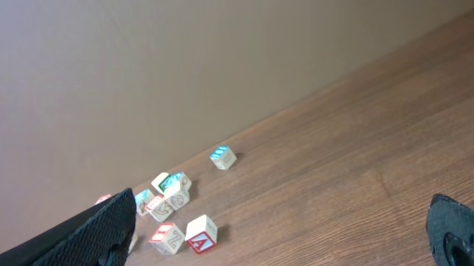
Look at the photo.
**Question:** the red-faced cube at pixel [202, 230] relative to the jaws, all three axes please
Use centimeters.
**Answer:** It's 10 cm to the left, 24 cm down and 20 cm forward.

